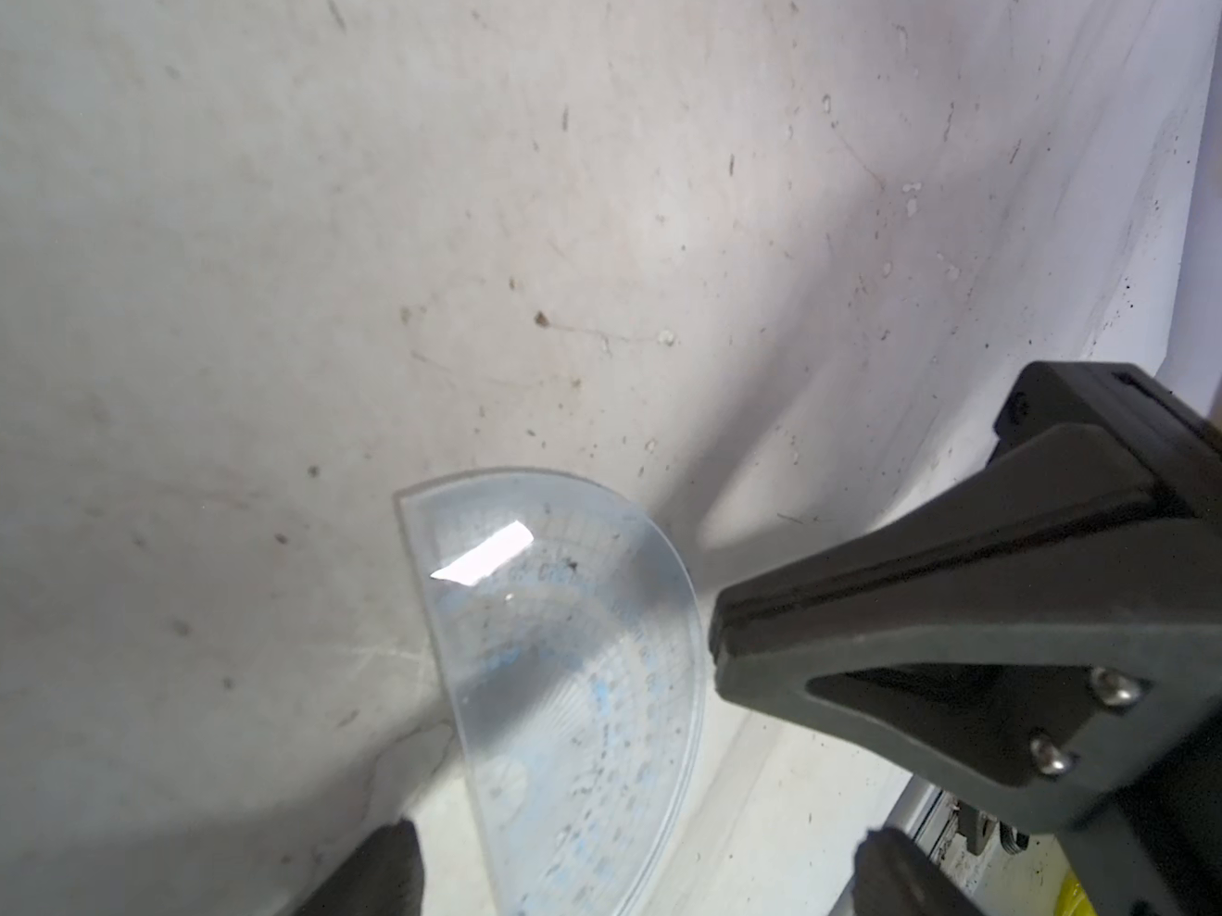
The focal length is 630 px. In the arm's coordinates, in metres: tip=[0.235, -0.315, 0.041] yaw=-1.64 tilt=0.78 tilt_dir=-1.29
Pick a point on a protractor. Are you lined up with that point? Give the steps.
Protractor: at (566, 731)
Where the gripper would land if it went straight down: (542, 774)
Offset right in the picture: about 0.006 m
Offset up in the picture: about 0.006 m
Picture right, in the arm's axes = (cos(yaw), sin(yaw)) = (cos(-1.64), sin(-1.64)) = (-0.069, -0.998)
Picture up, in the arm's axes = (-sin(yaw), cos(yaw)) = (0.998, -0.069)
Move = offset right * picture right + offset up * picture up = 0.006 * (-0.069, -0.998) + 0.006 * (0.998, -0.069) = (0.006, -0.006) m
Goal = tip + move = (0.235, -0.315) + (0.006, -0.006) = (0.241, -0.321) m
Length of the move = sqrt(0.006^2 + (-0.006)^2) = 0.008 m
Lined up (within 0.02 m)? 0.008 < 0.02, so yes
